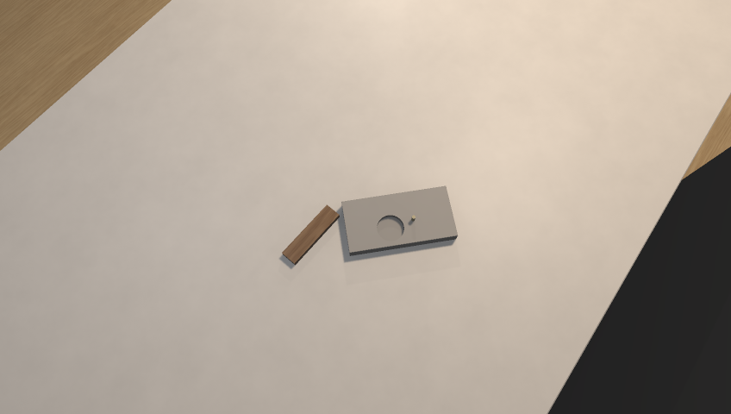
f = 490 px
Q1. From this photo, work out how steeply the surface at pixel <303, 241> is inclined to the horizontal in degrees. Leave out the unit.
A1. 0

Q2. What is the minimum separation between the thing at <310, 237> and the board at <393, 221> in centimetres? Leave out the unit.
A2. 0.6

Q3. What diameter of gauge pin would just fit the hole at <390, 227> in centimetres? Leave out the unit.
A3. 4.3

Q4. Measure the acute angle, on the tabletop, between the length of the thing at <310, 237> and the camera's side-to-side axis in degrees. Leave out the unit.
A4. 50

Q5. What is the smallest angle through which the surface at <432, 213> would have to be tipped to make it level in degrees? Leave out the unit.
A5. 0

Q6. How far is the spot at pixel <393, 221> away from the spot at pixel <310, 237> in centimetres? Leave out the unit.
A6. 13.3

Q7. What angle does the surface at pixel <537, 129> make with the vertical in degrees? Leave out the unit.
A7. 90

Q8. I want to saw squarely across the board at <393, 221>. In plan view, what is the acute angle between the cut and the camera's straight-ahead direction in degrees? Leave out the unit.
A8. 9

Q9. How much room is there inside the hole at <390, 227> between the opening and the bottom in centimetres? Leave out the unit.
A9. 0.8

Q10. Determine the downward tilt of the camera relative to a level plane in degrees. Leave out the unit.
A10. 69

